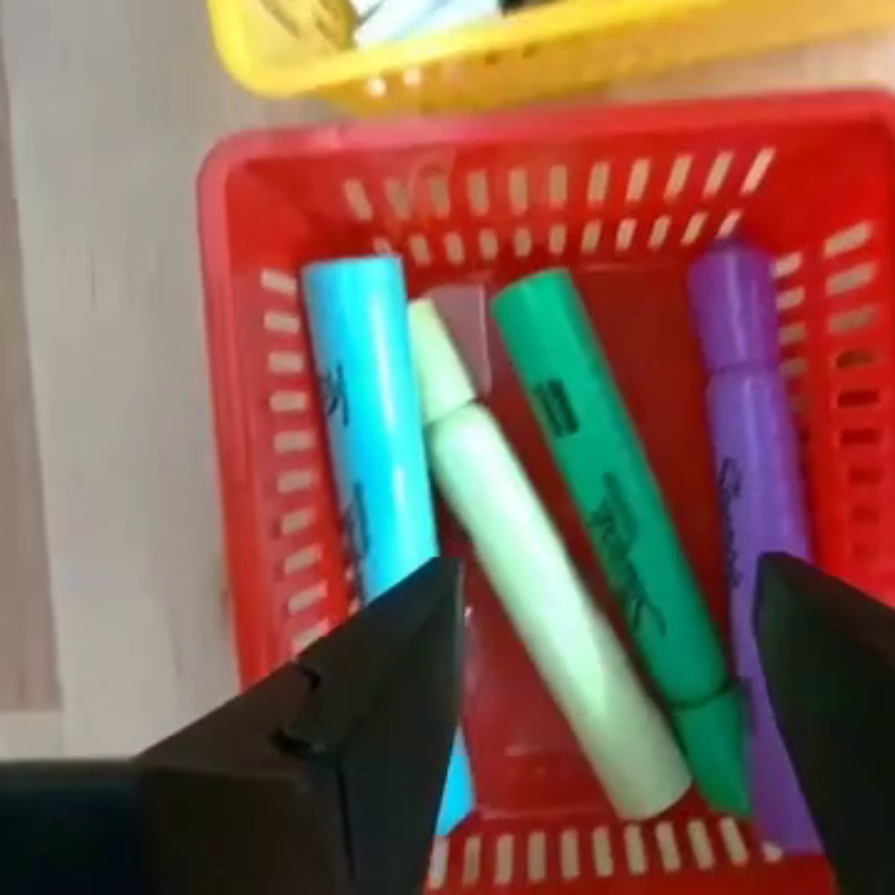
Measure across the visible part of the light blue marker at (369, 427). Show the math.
True size ≈ 1.7 cm
Edge pixels: (328, 432), (422, 421)
Size in the image = √((422 - 328)² + (432 - 421)²) = 95 px
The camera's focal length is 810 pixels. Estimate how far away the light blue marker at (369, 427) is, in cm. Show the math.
Distance from the camera = focal length · true size / size in the image = 810 · 1.7 / 95 = 14.5 cm
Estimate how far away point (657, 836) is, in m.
0.17
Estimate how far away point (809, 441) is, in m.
0.16
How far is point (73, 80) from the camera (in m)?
0.18
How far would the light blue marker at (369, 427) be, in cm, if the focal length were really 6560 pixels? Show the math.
Distance from the camera = focal length · true size / size in the image = 6560 · 1.7 / 95 = 117.4 cm
